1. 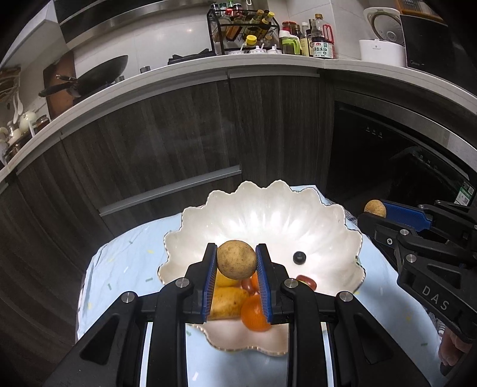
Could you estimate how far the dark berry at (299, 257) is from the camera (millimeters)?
262 millimetres.
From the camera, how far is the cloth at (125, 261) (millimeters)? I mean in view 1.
305 millimetres.
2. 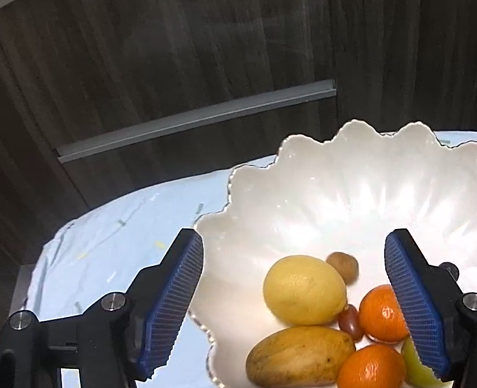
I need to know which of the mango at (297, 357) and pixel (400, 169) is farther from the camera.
Pixel (400, 169).
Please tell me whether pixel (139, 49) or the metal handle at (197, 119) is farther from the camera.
The metal handle at (197, 119).
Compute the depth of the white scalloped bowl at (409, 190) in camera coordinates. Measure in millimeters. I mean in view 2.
298 millimetres.
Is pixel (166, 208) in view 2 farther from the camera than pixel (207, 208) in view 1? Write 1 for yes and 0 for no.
1
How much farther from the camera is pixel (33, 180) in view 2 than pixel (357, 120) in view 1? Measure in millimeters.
202 millimetres.
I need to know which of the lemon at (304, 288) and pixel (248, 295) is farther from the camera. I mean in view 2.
Pixel (248, 295).
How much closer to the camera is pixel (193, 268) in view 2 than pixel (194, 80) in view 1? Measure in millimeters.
325 millimetres.
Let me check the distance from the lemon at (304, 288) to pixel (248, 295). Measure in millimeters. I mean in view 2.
60 millimetres.
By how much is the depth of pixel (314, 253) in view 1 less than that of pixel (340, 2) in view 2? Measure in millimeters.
219 millimetres.
